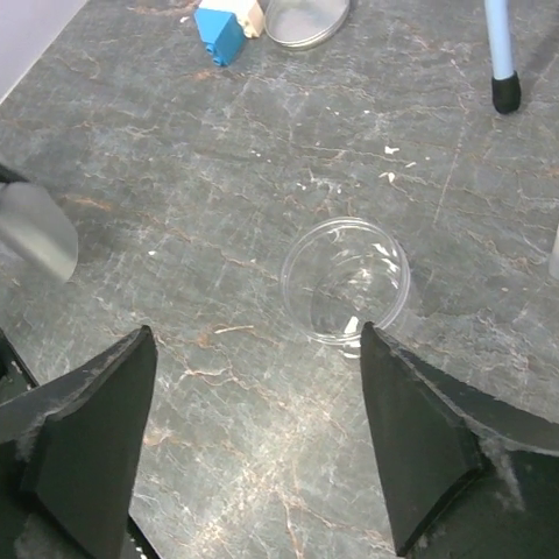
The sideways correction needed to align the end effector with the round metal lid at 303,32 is 41 millimetres to the right.
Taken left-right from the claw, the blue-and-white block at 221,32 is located 38 millimetres to the left.
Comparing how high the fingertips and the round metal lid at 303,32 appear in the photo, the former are lower.
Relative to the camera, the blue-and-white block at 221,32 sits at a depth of 487 millimetres.
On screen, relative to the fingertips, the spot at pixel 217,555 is lower.
